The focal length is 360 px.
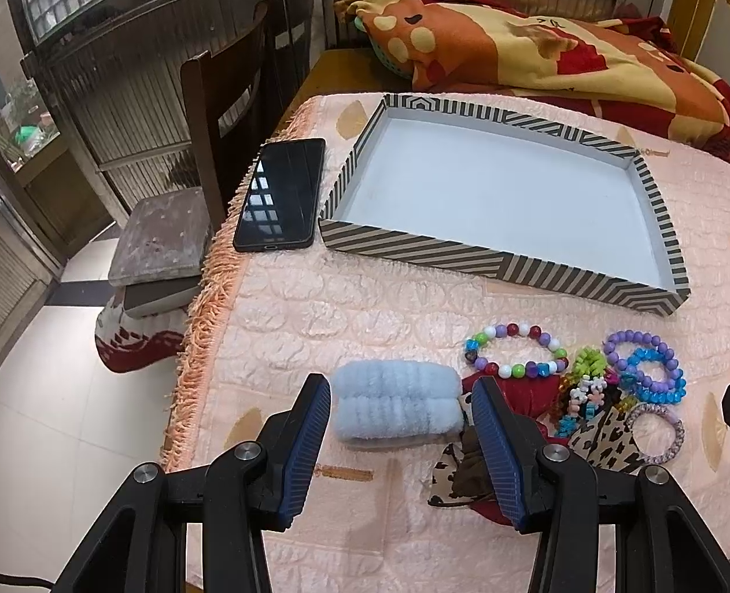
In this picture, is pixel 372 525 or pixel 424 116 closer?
pixel 372 525

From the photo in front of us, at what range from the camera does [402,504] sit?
193 millimetres

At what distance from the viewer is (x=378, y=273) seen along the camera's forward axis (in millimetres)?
285

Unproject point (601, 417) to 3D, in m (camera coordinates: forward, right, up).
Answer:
(0.179, 0.147, -0.077)

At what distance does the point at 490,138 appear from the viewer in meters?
0.373

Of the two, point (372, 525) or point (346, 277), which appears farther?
point (346, 277)

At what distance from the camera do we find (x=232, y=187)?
1.691ft

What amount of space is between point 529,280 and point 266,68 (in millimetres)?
679

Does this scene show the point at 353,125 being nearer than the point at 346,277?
No

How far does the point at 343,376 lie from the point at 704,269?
405mm

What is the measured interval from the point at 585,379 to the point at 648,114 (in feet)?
1.464

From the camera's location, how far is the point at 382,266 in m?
0.288

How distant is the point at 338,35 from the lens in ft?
1.976

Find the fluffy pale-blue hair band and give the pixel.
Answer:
(395, 405)

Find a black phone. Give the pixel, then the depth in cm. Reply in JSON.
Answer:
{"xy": [283, 194], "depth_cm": 33.3}

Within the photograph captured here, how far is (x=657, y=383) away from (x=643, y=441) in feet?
0.157

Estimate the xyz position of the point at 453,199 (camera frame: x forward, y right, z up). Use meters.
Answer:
(0.323, 0.083, 0.093)

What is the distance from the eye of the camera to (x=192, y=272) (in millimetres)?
674

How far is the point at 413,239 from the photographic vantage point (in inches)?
10.23
